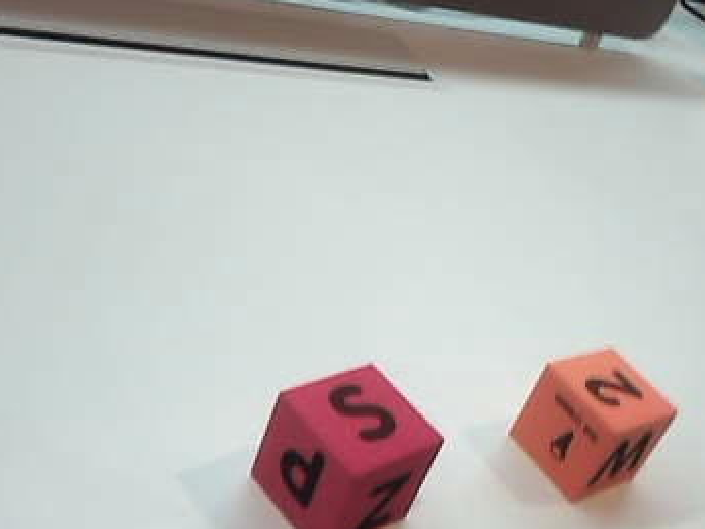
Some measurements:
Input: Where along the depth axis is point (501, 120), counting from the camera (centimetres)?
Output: Estimated at 82 centimetres.
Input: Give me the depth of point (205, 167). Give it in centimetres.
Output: 60 centimetres.
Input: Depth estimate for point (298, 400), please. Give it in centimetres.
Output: Its depth is about 37 centimetres.
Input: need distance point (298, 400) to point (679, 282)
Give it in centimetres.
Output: My estimate is 40 centimetres.
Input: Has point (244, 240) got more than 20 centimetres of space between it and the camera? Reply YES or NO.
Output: YES
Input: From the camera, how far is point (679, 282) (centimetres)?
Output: Estimated at 67 centimetres.
